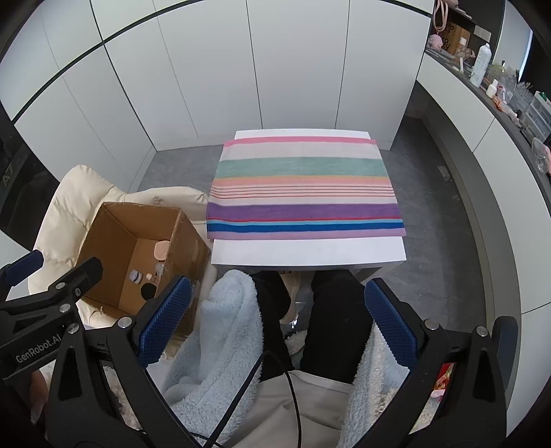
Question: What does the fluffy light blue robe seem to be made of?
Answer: soft, fleecy fabric

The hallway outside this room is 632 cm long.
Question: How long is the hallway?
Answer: 632 cm

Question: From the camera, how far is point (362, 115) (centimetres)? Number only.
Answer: 111.1

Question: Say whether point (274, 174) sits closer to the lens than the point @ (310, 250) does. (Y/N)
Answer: N

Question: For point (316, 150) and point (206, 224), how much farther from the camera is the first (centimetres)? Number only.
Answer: 12.3

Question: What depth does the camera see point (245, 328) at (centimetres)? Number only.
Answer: 32.2

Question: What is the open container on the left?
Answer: a cardboard box

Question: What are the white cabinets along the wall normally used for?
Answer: storing things

